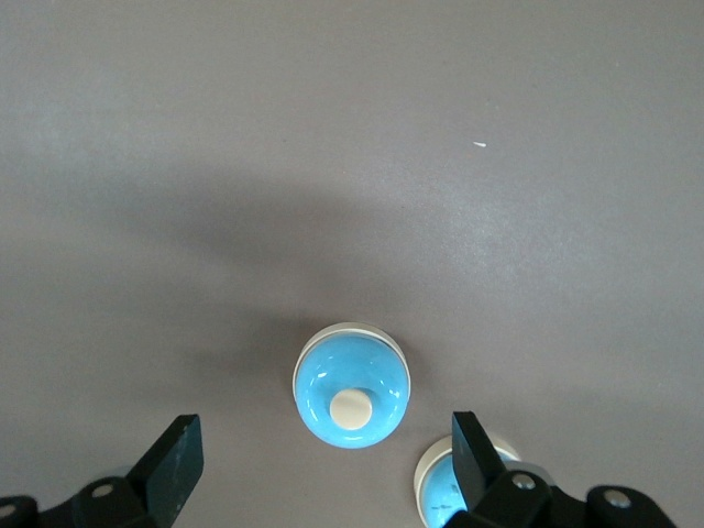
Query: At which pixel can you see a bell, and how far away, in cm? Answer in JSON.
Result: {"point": [352, 383], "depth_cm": 20}
